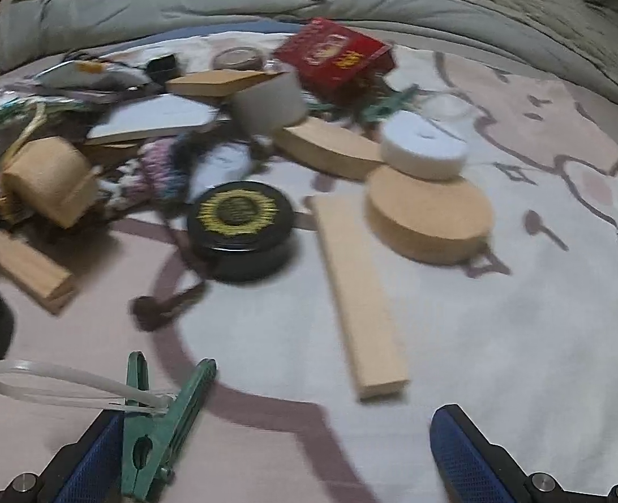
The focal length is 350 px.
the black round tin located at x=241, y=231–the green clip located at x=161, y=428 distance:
8.0 cm
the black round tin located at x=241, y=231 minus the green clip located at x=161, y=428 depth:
4.8 cm
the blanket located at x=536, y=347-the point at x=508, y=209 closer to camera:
the blanket located at x=536, y=347
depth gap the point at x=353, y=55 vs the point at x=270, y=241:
8.0 cm
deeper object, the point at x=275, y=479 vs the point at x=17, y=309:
the point at x=17, y=309
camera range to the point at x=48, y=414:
9.1 cm
